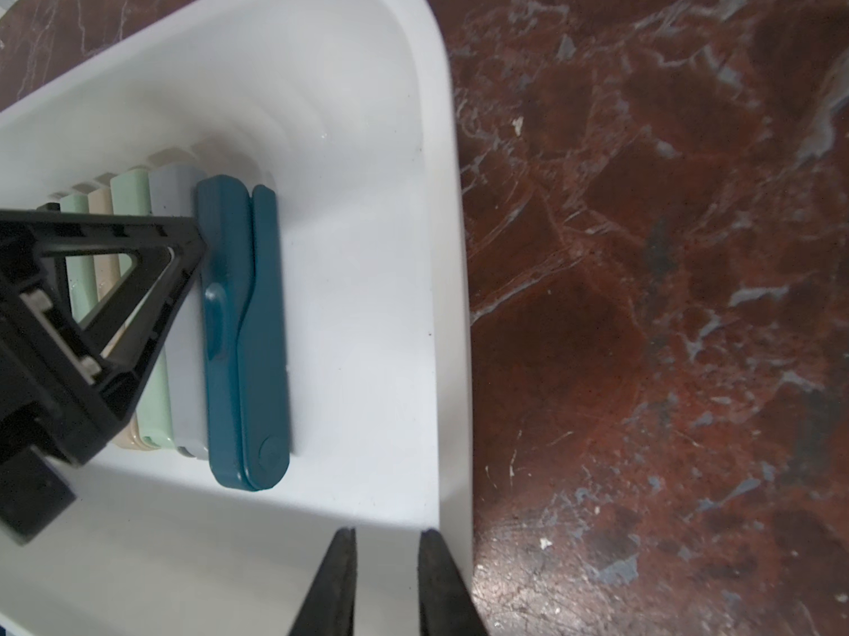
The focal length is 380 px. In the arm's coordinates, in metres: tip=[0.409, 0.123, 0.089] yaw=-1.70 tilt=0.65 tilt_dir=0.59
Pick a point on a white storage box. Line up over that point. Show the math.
White storage box: pixel (292, 85)
Going straight down, the gripper lands at: (466, 454)
Offset right in the picture: about -0.061 m
Offset up in the picture: about 0.142 m
Picture right, in the arm's axes = (cos(yaw), sin(yaw)) = (cos(-1.70), sin(-1.70)) = (-0.129, -0.992)
Picture up, in the arm's axes = (-sin(yaw), cos(yaw)) = (0.992, -0.129)
Move = offset right * picture right + offset up * picture up = -0.061 * (-0.129, -0.992) + 0.142 * (0.992, -0.129) = (0.149, 0.042) m
Goal = tip + move = (0.409, 0.123) + (0.149, 0.042) = (0.558, 0.165) m
Distance to move = sqrt(0.149^2 + 0.042^2) = 0.155 m
Lined up before moving (within 0.02 m)? 0.155 >= 0.02, so no
